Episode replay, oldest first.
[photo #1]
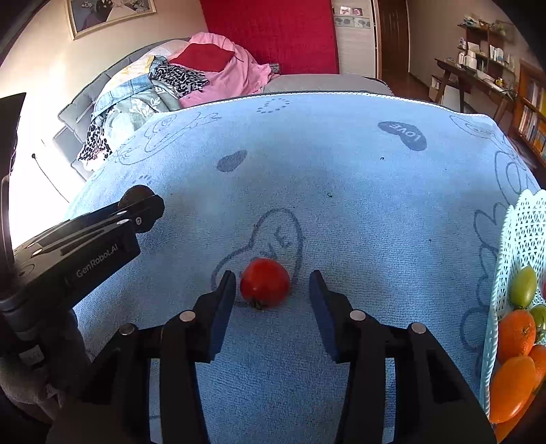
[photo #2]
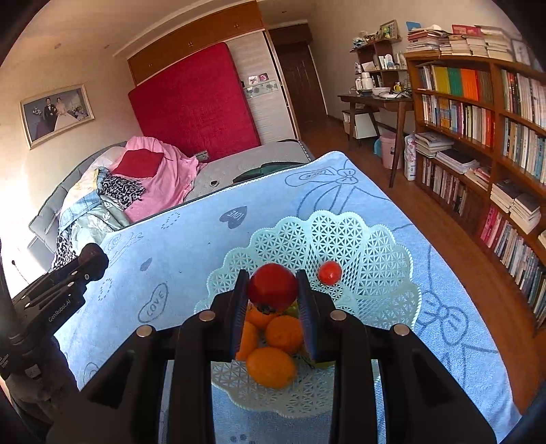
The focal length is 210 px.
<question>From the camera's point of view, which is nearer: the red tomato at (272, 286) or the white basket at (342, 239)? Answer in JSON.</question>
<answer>{"answer": "red tomato"}</answer>
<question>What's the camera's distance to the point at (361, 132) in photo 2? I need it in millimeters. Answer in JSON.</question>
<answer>{"answer_mm": 2397}</answer>
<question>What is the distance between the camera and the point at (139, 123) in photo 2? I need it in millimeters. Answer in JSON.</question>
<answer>{"answer_mm": 2704}</answer>
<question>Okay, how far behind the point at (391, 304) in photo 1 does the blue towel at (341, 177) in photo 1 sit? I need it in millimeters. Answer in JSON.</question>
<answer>{"answer_mm": 71}</answer>
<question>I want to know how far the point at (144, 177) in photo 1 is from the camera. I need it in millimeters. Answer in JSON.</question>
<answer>{"answer_mm": 241}</answer>
